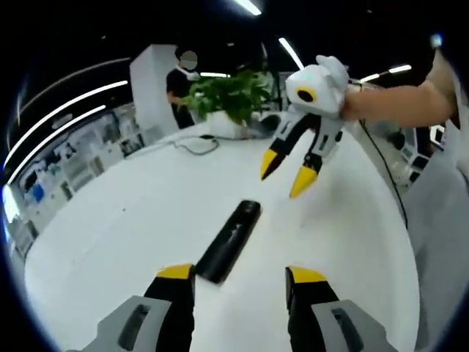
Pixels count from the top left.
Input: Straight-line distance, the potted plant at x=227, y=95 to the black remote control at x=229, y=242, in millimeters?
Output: ~528 millimeters
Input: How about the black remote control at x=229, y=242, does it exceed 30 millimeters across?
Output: yes
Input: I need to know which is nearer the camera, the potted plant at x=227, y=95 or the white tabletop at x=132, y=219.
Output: The white tabletop is closer to the camera.
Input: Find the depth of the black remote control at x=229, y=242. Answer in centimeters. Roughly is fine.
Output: Estimated at 21 centimeters.
